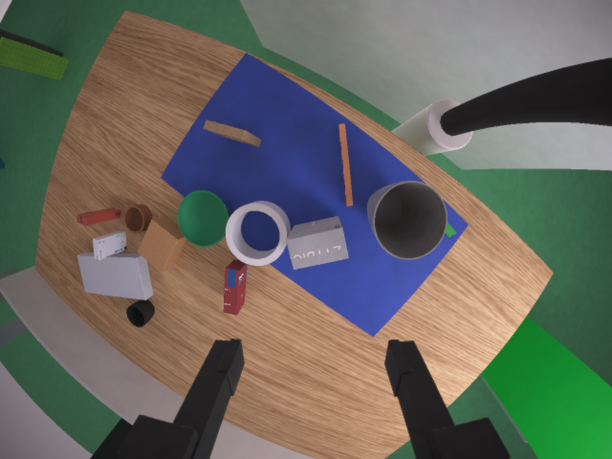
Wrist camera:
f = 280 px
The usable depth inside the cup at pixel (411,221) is 141 mm.
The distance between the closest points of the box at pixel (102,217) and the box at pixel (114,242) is 27 mm.
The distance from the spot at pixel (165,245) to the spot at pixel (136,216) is 114 mm.
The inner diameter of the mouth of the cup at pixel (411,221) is 89 mm.
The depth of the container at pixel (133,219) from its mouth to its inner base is 25 mm.
